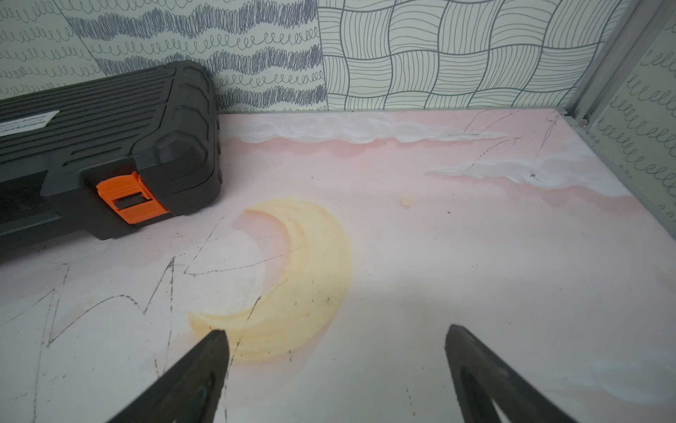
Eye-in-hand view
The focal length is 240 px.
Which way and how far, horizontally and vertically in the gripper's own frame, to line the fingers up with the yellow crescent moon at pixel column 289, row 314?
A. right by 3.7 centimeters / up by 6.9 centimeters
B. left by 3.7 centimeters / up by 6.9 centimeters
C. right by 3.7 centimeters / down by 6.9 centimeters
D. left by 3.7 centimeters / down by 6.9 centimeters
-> D.
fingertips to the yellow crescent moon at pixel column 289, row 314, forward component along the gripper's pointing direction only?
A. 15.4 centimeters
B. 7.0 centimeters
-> B.
